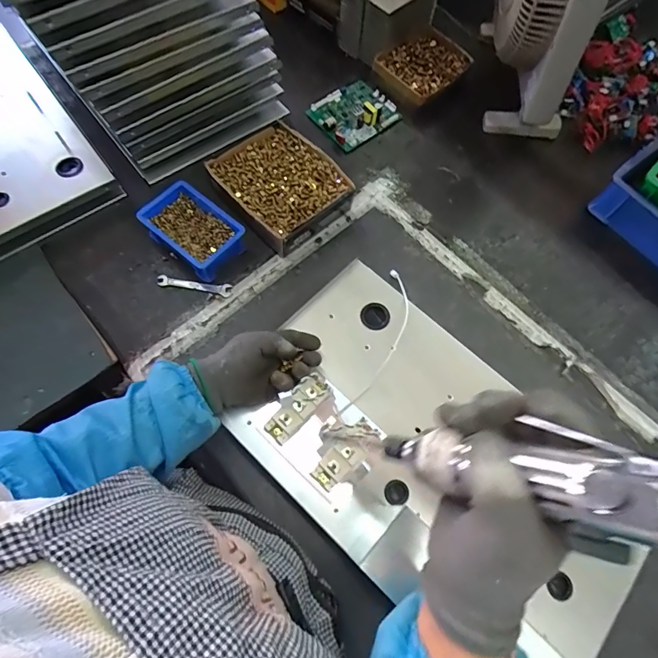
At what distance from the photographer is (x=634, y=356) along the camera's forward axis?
0.666 metres

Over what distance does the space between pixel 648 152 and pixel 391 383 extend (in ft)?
2.105

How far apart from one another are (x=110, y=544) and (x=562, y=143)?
1000 millimetres

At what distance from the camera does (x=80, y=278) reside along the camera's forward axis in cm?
67.8

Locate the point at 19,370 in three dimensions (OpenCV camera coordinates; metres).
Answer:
(-0.470, 0.064, 0.631)

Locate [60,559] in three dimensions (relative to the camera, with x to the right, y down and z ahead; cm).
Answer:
(-13.9, 12.0, 21.6)

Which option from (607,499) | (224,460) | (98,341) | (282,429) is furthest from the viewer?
(98,341)

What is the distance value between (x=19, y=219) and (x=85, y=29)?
0.323 meters

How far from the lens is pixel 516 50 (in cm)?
74.2

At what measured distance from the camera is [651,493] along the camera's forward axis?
0.185 m

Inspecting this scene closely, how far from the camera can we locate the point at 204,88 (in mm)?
675

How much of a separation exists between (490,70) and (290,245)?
0.580m

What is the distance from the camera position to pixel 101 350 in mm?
633

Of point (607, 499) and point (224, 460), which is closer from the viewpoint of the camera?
point (607, 499)

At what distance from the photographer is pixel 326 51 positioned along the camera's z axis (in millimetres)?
871

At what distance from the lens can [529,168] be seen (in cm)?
82.5

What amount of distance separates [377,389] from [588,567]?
0.329 meters

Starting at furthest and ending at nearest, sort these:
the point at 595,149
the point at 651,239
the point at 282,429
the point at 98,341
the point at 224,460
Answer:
the point at 595,149 → the point at 651,239 → the point at 98,341 → the point at 224,460 → the point at 282,429

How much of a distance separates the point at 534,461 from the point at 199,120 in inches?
28.91

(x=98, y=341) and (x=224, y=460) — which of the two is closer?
(x=224, y=460)

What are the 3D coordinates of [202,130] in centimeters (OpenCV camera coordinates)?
(-22.3, -35.0, 73.2)

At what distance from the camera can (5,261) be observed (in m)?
0.687

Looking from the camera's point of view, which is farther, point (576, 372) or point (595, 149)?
point (595, 149)
